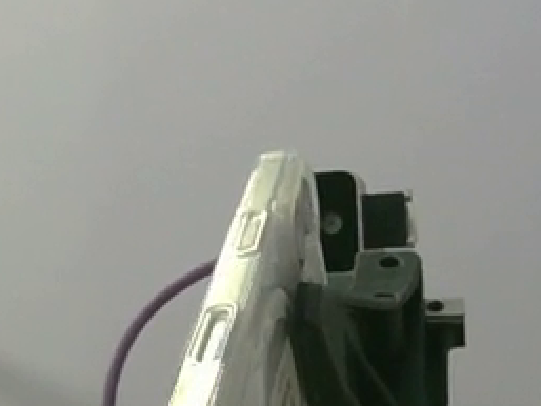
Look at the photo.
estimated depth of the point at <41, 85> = 80.7 centimeters
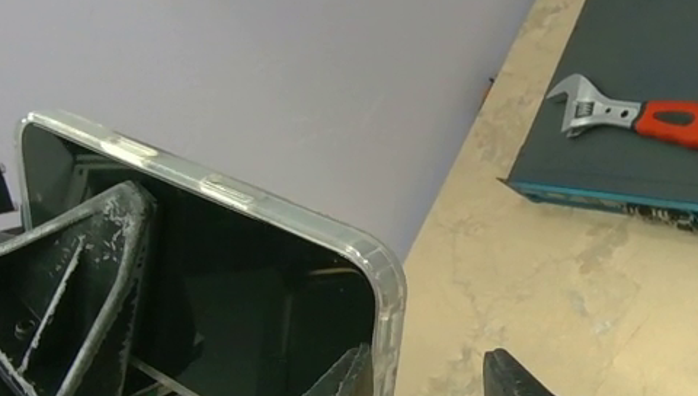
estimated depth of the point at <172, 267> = 19.2 centimeters
